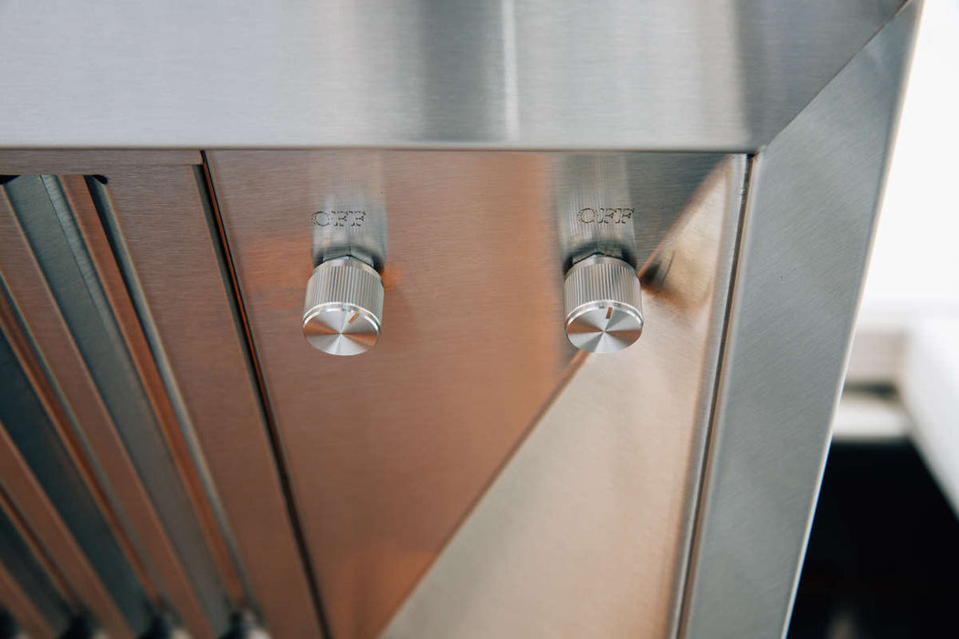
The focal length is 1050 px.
[request] Along whichever side is longest, how long is the engraved off label at x=605, y=215?
[reply] approx. 16 millimeters
[request] Depth to the engraved off label at x=605, y=215, please.
[reply] approx. 286 millimeters
